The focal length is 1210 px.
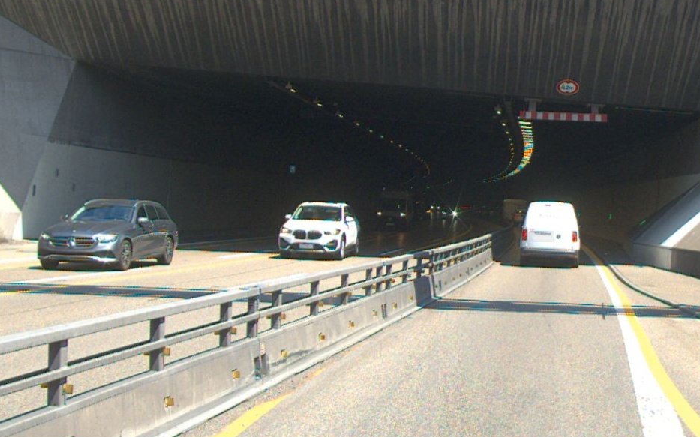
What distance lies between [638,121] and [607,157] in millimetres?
25444

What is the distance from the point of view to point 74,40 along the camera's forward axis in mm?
41203

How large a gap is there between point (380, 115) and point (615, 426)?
4289 centimetres

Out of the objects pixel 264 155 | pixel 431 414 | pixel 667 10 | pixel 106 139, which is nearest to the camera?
pixel 431 414

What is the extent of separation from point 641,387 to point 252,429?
4216mm

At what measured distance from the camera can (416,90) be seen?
4068 cm

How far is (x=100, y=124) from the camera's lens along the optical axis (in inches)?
1757

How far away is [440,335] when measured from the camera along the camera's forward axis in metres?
15.7

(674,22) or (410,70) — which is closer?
(674,22)

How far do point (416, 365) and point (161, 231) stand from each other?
1790 cm

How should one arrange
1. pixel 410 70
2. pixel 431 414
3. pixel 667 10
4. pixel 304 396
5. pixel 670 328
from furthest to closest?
pixel 410 70 > pixel 667 10 > pixel 670 328 > pixel 304 396 > pixel 431 414

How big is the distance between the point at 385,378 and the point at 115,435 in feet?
14.5

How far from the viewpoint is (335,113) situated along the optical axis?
5269 cm

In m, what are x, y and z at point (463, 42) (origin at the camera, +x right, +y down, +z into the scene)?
(3.61, -5.35, 38.48)

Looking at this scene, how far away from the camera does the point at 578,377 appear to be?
11769 millimetres

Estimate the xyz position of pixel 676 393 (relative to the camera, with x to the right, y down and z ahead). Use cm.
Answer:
(298, 153, 1085)

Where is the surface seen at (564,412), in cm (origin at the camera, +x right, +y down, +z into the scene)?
(174, 151, 974)

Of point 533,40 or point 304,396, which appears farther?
point 533,40

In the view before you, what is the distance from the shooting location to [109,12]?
39.8m

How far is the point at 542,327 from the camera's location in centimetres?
1707

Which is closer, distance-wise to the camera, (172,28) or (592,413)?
(592,413)

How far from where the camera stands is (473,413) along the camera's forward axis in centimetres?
959

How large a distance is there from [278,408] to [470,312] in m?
9.96
